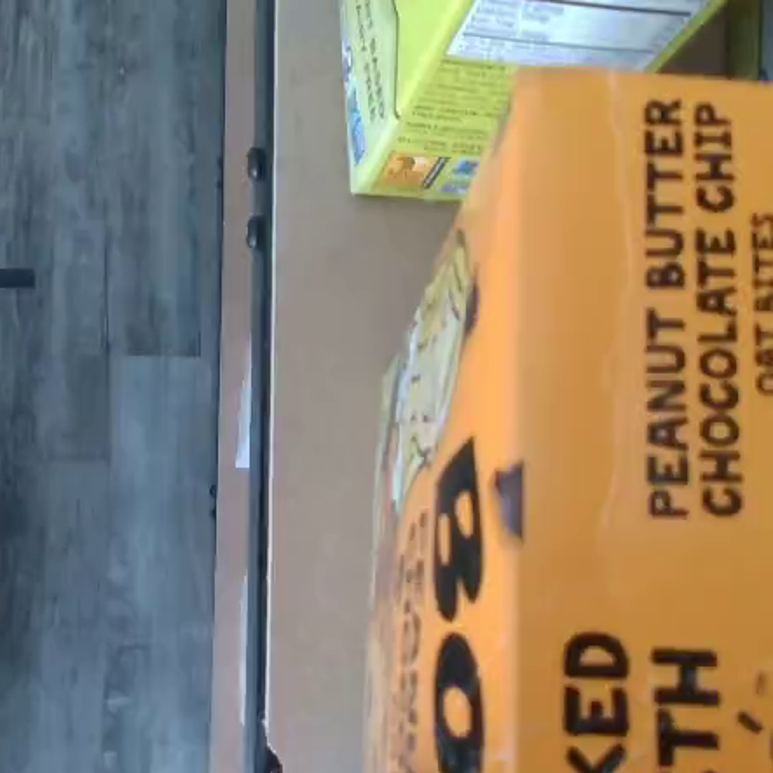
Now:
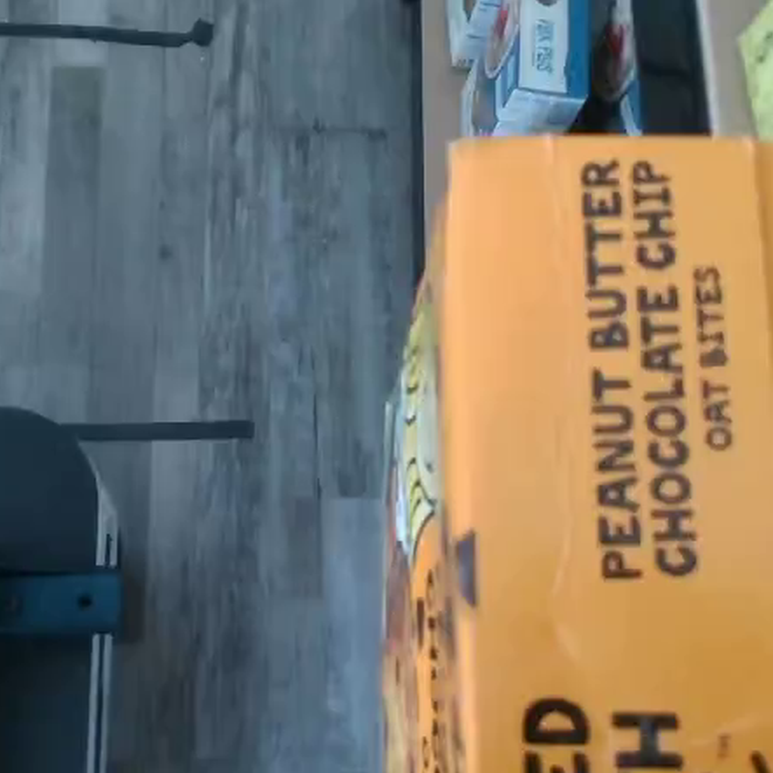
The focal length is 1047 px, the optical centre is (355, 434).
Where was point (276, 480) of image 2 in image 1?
[59, 335]
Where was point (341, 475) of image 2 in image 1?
[133, 331]
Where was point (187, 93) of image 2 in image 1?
out of view
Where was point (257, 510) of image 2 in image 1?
[37, 367]
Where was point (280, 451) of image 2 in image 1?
[64, 303]
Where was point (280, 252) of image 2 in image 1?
[70, 81]
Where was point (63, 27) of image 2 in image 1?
out of view
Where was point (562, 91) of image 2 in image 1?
out of view
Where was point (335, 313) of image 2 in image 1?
[132, 152]
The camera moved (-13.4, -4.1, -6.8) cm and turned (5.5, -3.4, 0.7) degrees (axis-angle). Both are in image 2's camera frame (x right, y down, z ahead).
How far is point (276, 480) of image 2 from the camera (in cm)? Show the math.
Same point in image 1: (59, 335)
Lens distortion: small
Without the rotation = (59, 335) rotated by (-5.5, 3.4, -0.7) degrees = (126, 440)
Parallax in x = 126 − 276 = -150 px
Pixels from centre = 126 − 355 = -229 px
Depth = (focal length × move right − pixels from centre × move ahead) / parallax = (1047 × (-13.4) − (-229) × (-6.8)) / (-150) = (-14029.8 − 1557.2) / (-150) = -15587 / (-150) = 103.9 cm
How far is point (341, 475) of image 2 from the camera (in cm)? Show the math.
Same point in image 1: (133, 331)
Lens distortion: small
Without the rotation = (133, 331) rotated by (-5.5, 3.4, -0.7) degrees = (198, 435)
Parallax in x = 198 − 341 = -143 px
Pixels from centre = 198 − 355 = -157 px
Depth = (focal length × move right − pixels from centre × move ahead) / parallax = (1047 × (-13.4) − (-157) × (-6.8)) / (-143) = (-14029.8 − 1067.6) / (-143) = -15097.4 / (-143) = 105.6 cm
